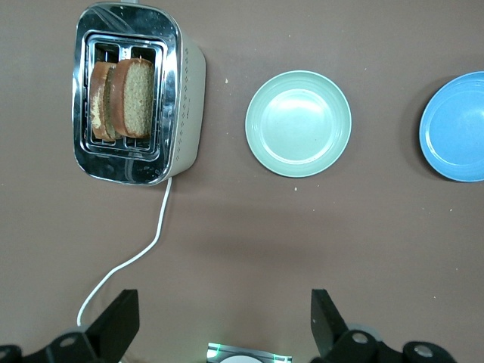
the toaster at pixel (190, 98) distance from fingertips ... 38 cm
